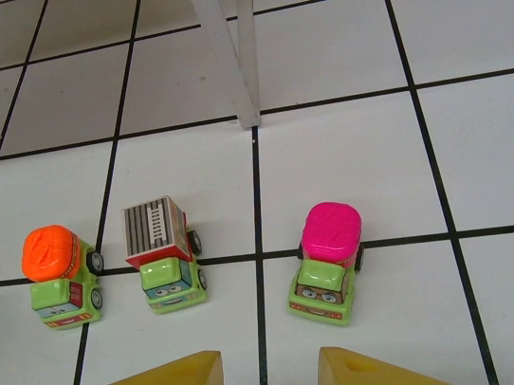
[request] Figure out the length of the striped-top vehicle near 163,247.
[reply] about 0.057m
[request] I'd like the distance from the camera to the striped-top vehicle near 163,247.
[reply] about 0.176m
